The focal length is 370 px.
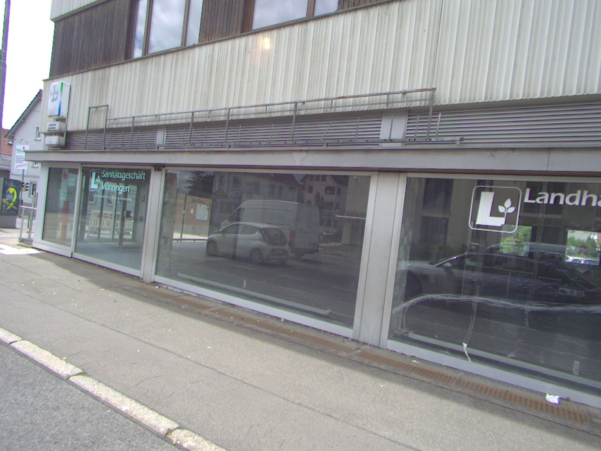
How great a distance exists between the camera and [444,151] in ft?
14.2

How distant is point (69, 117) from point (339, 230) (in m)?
7.88

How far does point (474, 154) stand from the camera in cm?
416

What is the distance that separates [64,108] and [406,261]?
9.12 meters

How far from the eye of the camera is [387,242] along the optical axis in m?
4.97

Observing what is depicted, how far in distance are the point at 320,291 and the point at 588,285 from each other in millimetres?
10013

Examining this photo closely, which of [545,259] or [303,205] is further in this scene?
[545,259]

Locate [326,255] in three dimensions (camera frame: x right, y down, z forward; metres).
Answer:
(0.84, 0.91, 11.62)

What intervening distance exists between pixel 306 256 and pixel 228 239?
280 cm

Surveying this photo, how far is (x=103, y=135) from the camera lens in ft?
28.9

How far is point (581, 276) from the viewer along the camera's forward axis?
12396mm

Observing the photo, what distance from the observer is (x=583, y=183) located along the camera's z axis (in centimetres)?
389

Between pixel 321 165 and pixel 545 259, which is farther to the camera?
pixel 545 259

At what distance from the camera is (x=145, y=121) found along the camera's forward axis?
778 cm

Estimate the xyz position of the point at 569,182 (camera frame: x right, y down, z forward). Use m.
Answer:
(2.85, -0.43, 3.95)

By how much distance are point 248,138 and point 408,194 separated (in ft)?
9.41

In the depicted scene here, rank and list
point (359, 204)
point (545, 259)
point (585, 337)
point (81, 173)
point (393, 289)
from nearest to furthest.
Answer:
point (393, 289)
point (585, 337)
point (81, 173)
point (359, 204)
point (545, 259)

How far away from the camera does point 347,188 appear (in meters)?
11.5

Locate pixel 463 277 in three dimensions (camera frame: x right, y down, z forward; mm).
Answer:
(4343, 1352, 9870)

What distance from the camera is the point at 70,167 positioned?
951cm

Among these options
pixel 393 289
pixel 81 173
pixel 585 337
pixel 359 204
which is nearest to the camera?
pixel 393 289

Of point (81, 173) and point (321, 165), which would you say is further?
point (81, 173)

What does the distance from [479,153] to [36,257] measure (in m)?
9.94
